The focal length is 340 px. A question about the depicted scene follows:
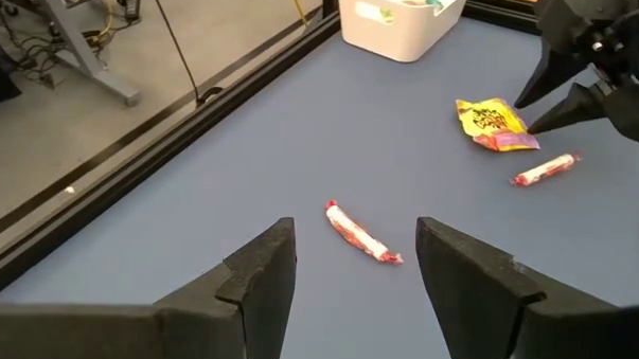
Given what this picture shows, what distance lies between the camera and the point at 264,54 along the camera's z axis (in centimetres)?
211.8

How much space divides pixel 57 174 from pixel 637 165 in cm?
190.5

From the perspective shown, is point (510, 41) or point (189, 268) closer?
point (189, 268)

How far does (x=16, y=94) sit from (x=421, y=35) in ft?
7.765

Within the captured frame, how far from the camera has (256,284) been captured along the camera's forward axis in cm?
6.6

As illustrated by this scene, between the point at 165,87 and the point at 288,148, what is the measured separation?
6.008 ft

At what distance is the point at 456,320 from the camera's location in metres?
0.080

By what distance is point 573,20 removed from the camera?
0.264 m

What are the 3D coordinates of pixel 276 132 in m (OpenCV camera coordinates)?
(-0.049, -0.053, 0.388)

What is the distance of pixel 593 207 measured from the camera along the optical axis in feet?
1.019

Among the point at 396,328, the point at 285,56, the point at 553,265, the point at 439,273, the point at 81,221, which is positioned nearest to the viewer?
the point at 439,273

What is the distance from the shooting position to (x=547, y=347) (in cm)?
5.2

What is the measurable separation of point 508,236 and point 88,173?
5.632ft

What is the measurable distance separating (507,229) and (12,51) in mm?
2865

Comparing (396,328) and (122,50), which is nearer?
(396,328)

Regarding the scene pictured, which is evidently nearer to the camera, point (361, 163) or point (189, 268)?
point (189, 268)

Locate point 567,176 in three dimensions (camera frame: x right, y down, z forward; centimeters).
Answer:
(24.8, -0.3, 33.6)

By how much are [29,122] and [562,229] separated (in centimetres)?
228.0

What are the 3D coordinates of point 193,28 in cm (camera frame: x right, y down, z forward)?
(-87.0, -104.5, 236.4)

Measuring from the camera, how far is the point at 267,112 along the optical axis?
0.411 meters

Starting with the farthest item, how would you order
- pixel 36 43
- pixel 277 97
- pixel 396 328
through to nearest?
pixel 36 43, pixel 277 97, pixel 396 328

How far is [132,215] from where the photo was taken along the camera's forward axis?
0.320 m

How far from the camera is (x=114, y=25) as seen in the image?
2405mm
